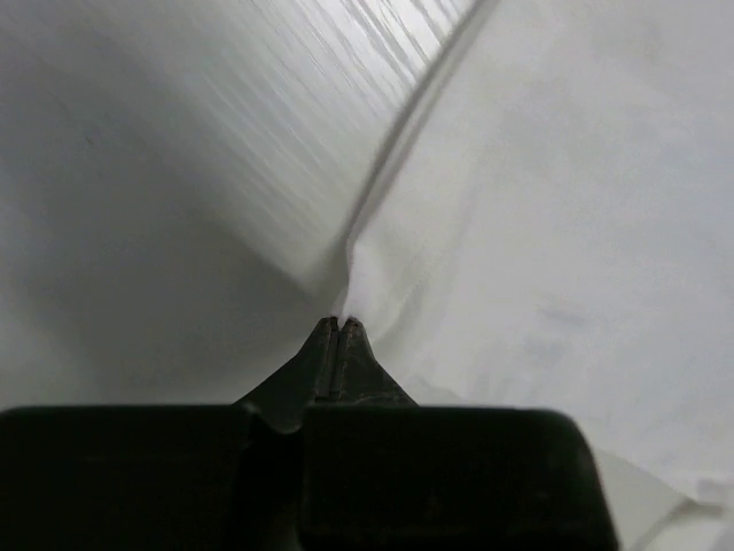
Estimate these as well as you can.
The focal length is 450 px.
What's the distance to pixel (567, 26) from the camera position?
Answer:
12.6 centimetres
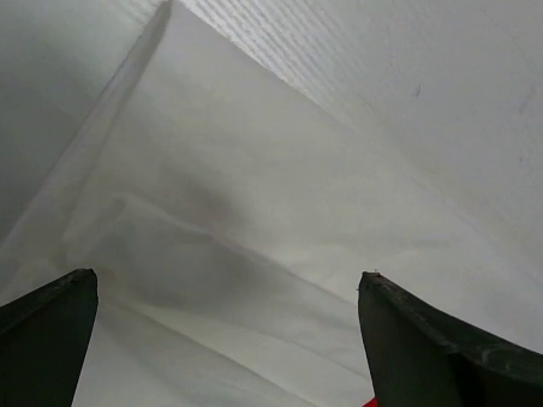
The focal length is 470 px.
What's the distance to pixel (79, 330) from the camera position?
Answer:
13.1 centimetres
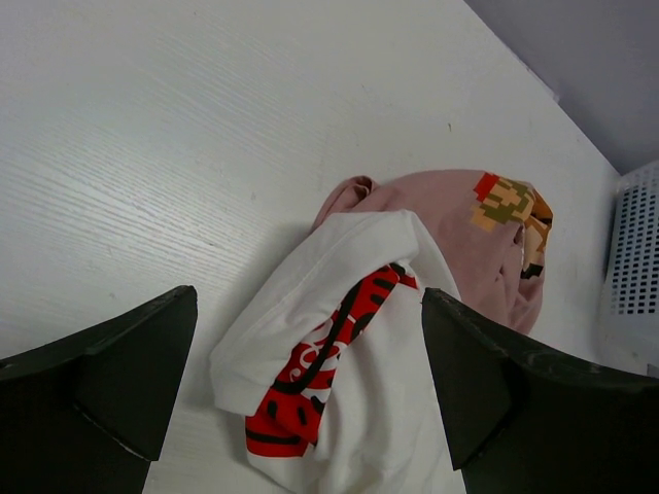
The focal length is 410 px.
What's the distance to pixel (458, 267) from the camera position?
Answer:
36.2 centimetres
